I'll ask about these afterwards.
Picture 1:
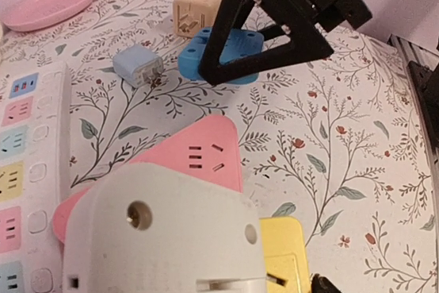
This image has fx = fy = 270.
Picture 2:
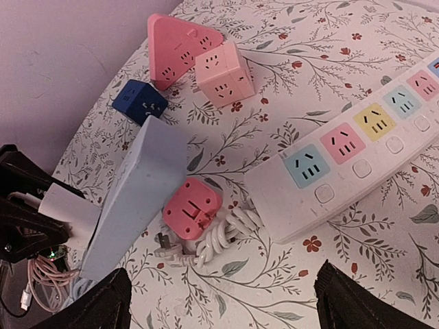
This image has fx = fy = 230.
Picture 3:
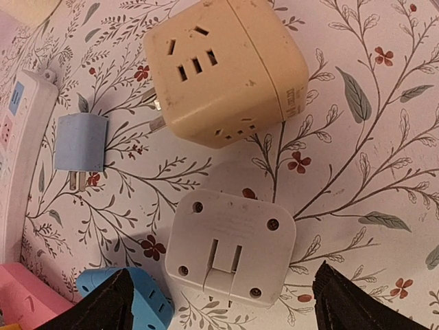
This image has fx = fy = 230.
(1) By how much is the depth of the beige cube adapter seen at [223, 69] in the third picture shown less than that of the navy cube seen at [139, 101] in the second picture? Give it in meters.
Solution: 0.25m.
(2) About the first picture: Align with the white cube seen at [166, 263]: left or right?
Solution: Left.
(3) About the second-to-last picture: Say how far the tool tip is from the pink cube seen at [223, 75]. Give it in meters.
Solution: Approximately 0.23m.
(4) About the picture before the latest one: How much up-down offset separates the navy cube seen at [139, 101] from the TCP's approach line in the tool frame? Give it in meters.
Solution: 0.03m up.
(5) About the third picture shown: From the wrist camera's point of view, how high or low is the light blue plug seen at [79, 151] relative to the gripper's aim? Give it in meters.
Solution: 0.03m up.
